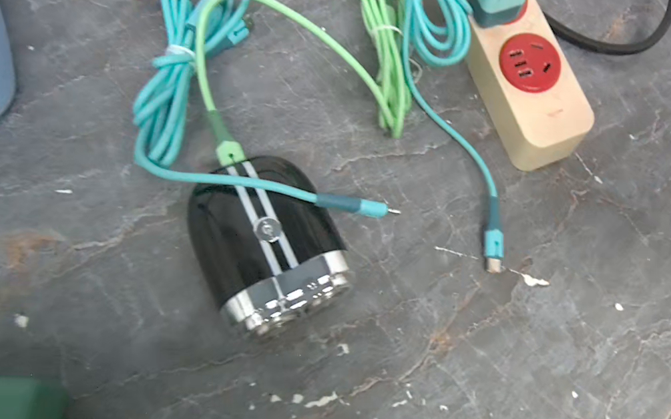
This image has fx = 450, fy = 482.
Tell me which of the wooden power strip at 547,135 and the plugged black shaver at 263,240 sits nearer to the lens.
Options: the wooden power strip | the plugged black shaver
the plugged black shaver
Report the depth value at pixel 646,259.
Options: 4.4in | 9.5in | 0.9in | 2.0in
9.5in
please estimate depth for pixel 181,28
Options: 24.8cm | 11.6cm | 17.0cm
24.8cm
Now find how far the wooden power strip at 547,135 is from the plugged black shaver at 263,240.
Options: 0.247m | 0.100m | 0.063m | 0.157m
0.157m
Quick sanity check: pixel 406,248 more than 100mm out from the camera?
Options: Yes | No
Yes
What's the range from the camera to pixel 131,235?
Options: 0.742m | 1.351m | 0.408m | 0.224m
0.224m
